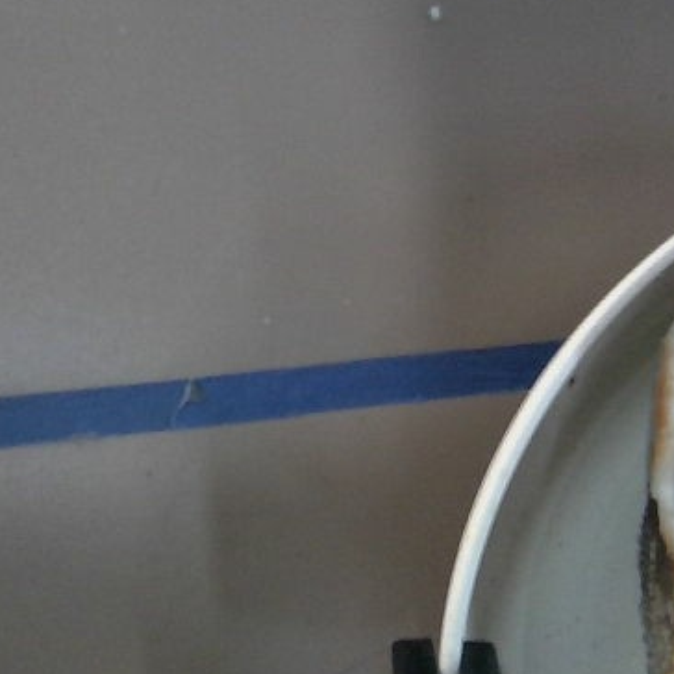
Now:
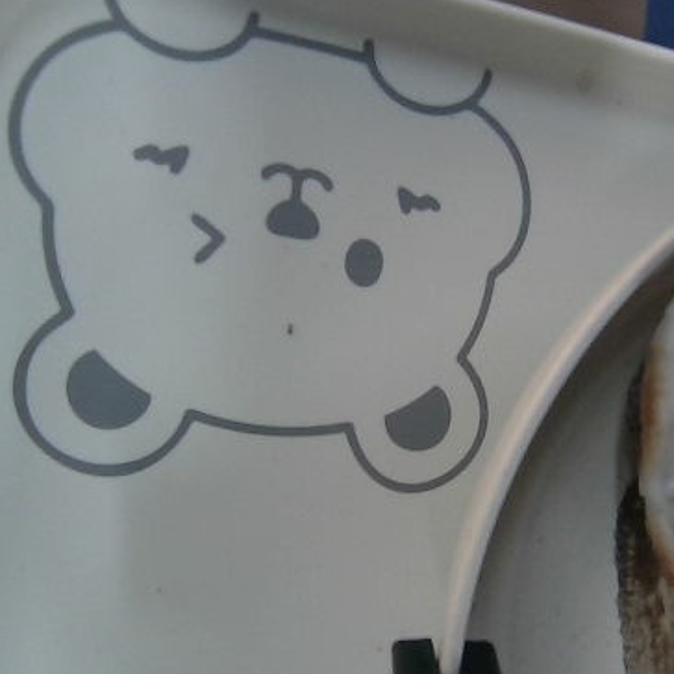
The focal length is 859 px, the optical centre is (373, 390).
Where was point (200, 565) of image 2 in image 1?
out of view
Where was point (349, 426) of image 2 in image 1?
out of view
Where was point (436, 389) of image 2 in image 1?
out of view
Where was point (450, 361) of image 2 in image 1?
out of view
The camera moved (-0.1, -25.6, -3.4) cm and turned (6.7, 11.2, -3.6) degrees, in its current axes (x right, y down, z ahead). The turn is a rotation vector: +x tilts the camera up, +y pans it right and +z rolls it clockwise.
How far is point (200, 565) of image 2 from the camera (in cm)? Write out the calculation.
Same point in image 1: out of view, so can't triangulate
Estimated depth ~ 18.6 cm
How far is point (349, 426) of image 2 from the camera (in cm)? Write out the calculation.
Same point in image 1: out of view, so can't triangulate
Estimated depth ~ 19.6 cm
